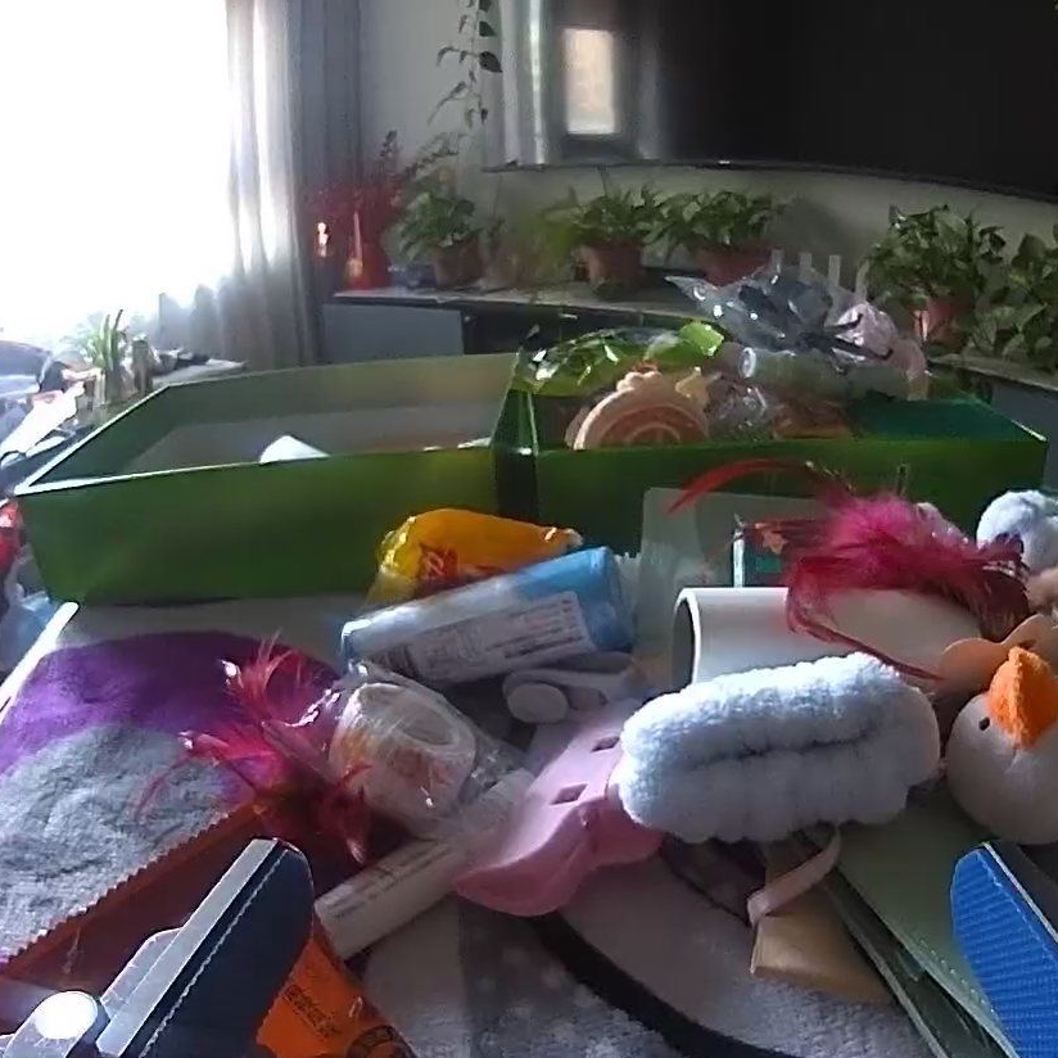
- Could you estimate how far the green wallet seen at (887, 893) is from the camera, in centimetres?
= 18.7
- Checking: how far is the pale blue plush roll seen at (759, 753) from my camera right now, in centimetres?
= 19.8
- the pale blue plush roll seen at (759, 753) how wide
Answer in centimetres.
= 4.3
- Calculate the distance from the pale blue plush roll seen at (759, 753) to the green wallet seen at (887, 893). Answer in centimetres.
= 5.0
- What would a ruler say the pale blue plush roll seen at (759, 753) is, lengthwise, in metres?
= 0.086
